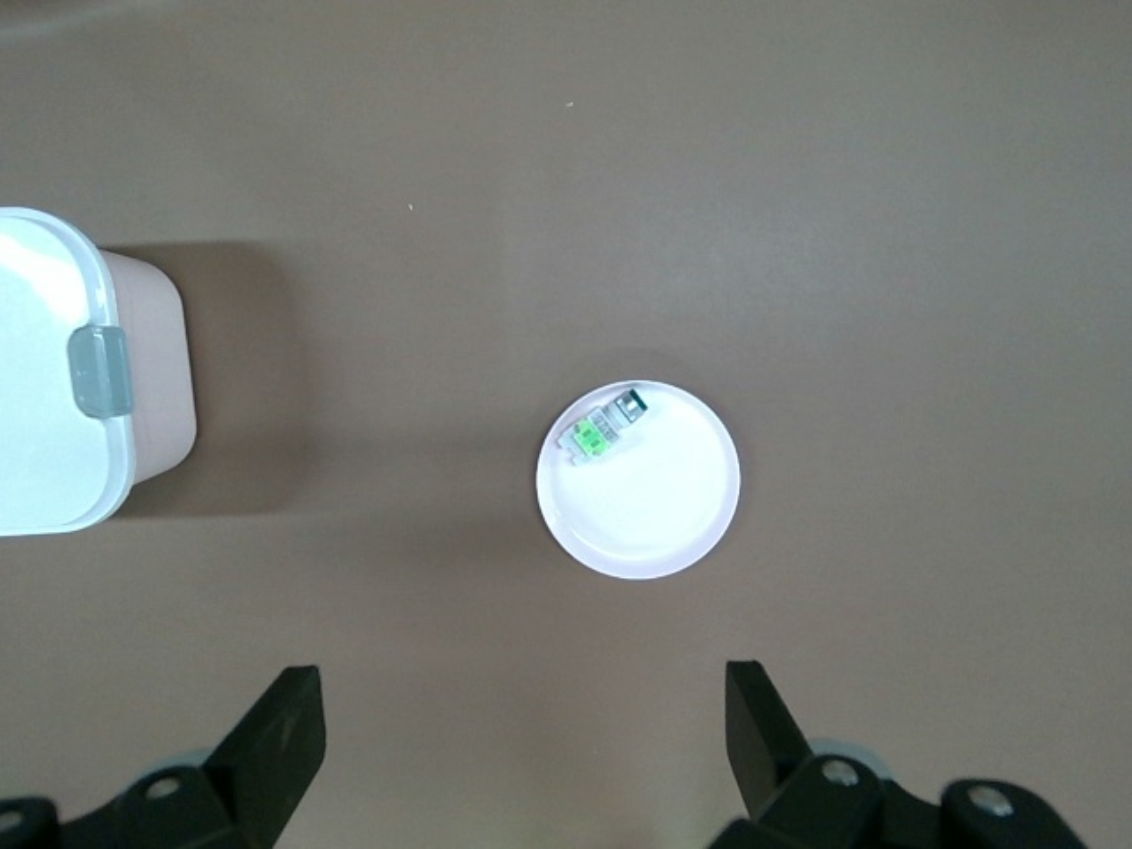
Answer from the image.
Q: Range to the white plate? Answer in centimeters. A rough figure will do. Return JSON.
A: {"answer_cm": 64}
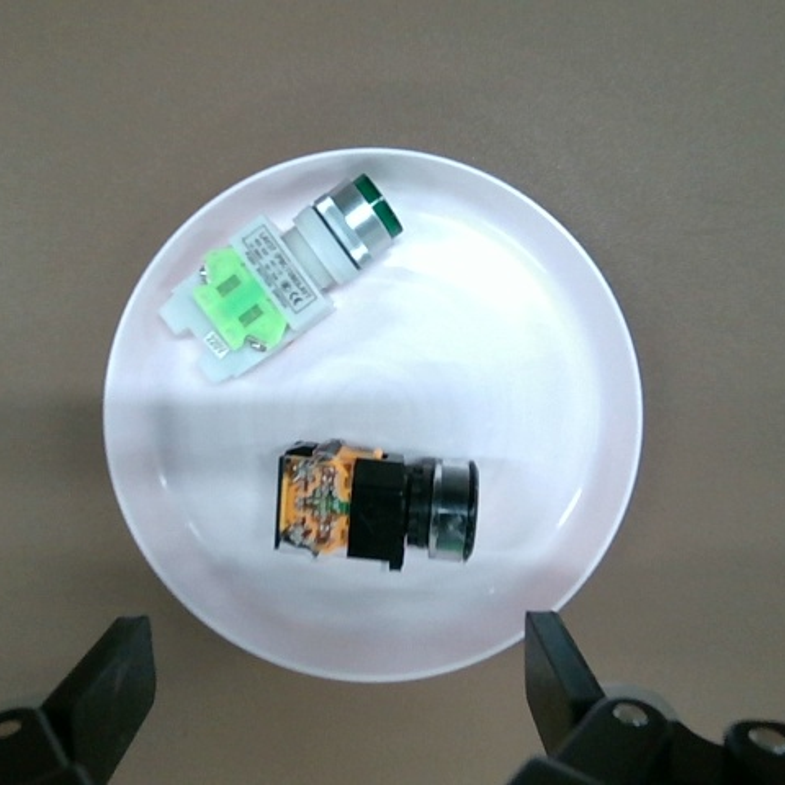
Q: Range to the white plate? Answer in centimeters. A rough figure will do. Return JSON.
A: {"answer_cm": 23}
